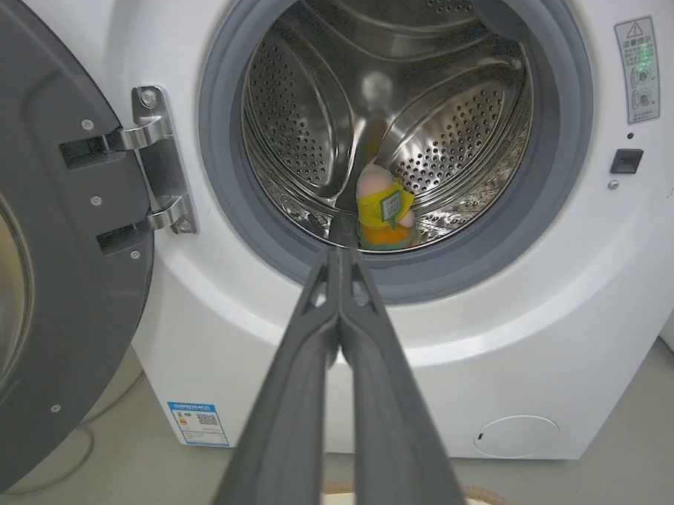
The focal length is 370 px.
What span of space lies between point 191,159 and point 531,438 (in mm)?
557

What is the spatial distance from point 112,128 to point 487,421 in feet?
1.747

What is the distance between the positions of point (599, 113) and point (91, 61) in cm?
40.7

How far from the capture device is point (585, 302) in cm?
36.0

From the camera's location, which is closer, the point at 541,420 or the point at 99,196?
the point at 99,196

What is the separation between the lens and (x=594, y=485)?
52.1cm

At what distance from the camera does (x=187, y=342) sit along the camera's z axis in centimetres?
44.0

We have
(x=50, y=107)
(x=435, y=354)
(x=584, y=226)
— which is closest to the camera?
(x=50, y=107)

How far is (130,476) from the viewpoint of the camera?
1.859 ft

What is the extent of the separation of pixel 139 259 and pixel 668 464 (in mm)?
787

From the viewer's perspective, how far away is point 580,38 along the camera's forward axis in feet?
0.835

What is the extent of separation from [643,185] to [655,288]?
0.363ft

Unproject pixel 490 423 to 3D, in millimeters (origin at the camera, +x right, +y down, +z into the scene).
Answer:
(203, 229, 484)

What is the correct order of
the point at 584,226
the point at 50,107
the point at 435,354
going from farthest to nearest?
1. the point at 435,354
2. the point at 584,226
3. the point at 50,107

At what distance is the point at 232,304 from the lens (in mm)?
419

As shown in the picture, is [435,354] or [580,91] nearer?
[580,91]

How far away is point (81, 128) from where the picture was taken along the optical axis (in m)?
0.256

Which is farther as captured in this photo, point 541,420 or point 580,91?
point 541,420

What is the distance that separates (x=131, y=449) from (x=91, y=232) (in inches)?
19.10

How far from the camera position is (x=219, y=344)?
43.7 centimetres

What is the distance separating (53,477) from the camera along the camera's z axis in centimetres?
56.7

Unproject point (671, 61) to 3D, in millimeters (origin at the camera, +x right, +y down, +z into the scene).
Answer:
(255, -146, 253)

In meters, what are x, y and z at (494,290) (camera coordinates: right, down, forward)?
(0.168, 0.041, 0.388)
